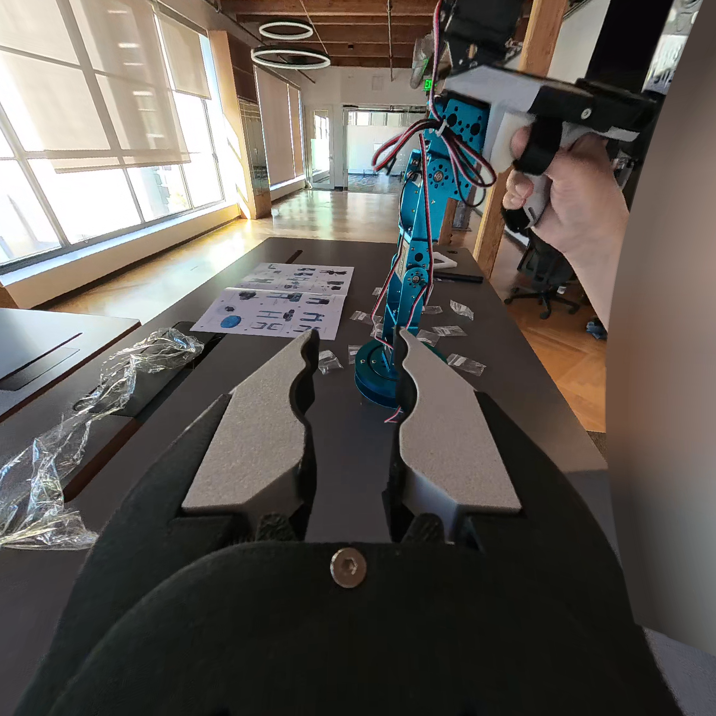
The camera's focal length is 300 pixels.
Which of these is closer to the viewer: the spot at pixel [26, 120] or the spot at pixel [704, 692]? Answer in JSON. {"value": "spot at pixel [704, 692]"}
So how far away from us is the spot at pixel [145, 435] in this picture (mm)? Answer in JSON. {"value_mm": 375}
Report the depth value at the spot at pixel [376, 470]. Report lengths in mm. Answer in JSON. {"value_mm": 344}
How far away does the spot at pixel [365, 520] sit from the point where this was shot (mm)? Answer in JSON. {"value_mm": 297}
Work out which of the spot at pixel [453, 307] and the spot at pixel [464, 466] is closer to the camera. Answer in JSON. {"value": "spot at pixel [464, 466]"}
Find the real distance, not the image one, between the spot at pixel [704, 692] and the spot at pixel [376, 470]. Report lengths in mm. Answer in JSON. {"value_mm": 277}
